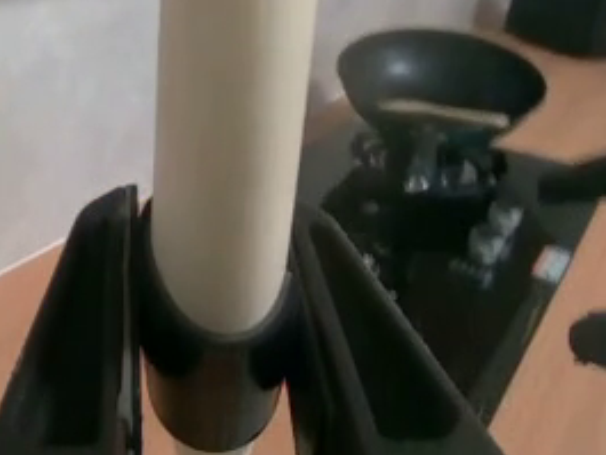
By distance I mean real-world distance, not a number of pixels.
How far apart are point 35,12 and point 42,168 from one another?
15.9 cm

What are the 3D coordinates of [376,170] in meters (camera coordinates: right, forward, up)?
(0.080, 0.912, 0.067)

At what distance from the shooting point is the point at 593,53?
1.577 meters

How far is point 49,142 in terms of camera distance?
0.736 meters

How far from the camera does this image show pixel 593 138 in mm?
1210

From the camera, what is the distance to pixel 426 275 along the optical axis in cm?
78.9

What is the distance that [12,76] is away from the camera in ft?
2.184

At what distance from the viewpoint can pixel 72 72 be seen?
28.73 inches

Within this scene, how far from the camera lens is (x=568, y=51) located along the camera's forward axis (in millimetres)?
1597

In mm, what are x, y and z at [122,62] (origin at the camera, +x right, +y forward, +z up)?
(-196, 793, 179)

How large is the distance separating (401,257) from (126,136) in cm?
33.2

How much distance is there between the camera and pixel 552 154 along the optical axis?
1.113m

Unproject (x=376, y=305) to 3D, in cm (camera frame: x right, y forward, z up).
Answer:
(0.8, 9.5, -1.0)

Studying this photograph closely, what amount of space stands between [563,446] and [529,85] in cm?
53.9

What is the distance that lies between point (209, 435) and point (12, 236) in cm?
69.3

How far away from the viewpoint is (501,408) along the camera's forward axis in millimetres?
638
